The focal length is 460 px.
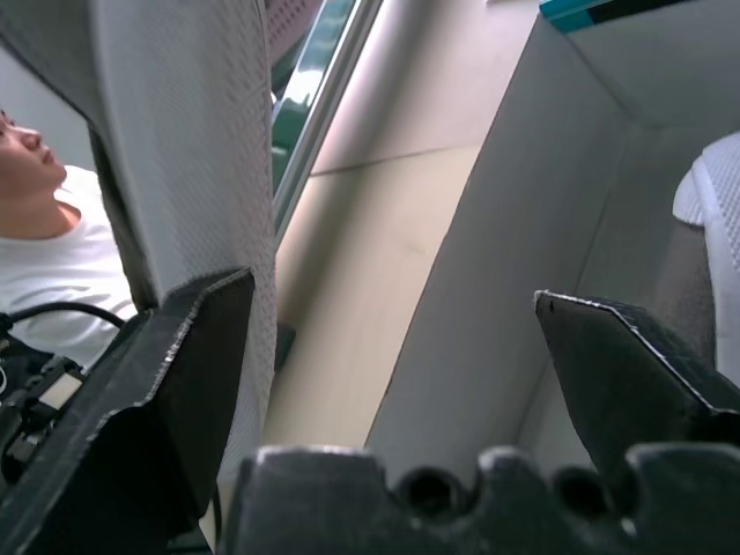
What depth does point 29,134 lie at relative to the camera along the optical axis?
2.606 feet

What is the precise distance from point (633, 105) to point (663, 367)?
217 mm

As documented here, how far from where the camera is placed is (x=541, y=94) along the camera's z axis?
0.200 meters

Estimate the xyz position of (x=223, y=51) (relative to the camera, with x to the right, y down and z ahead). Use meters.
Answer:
(-0.030, -0.048, 0.097)

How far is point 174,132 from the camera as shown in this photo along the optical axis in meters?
0.097

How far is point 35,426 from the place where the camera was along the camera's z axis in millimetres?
156

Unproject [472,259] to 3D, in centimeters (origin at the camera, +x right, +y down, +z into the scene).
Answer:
(4.7, -0.7, 19.9)

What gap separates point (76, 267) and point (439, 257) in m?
0.837

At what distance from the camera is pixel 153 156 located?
97 mm

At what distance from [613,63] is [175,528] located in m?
0.239

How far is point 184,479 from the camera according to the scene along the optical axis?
2.44 inches

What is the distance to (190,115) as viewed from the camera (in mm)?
96

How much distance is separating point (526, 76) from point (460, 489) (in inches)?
7.20

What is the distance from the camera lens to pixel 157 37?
0.092 m

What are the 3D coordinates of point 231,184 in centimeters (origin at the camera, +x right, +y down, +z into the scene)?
(-3.0, -2.1, 10.2)

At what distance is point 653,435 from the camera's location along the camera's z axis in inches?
2.57

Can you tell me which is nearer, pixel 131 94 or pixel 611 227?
pixel 131 94

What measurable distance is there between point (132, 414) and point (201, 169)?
6.0 cm

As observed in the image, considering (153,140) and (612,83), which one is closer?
(153,140)

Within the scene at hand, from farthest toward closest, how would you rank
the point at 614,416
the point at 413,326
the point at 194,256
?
the point at 413,326 > the point at 194,256 > the point at 614,416

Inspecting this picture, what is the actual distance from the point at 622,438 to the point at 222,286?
0.072 meters

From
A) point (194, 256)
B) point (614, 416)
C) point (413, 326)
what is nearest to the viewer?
point (614, 416)

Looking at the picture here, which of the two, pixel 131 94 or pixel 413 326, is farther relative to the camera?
pixel 413 326
